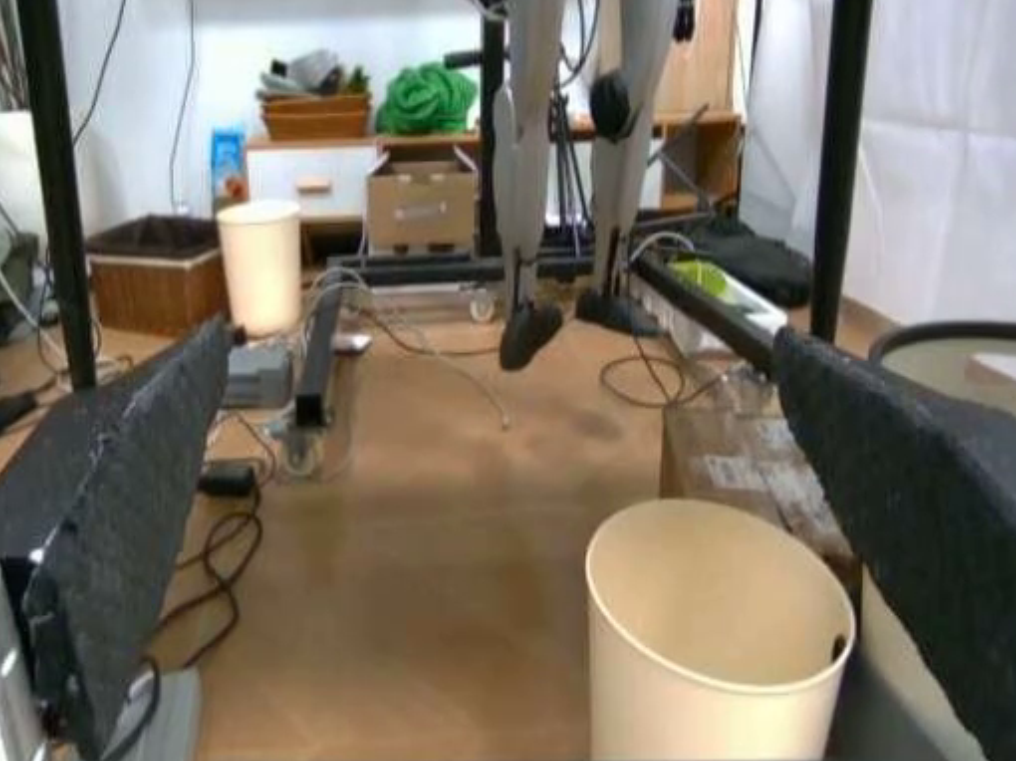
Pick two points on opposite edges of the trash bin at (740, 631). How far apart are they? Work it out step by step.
Actual span ≈ 22.5 cm
Endpoints: (590, 631), (853, 631)
Apparent span = 853 - 590 = 263 px
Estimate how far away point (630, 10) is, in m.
1.177
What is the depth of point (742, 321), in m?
1.453
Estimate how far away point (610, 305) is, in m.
1.350
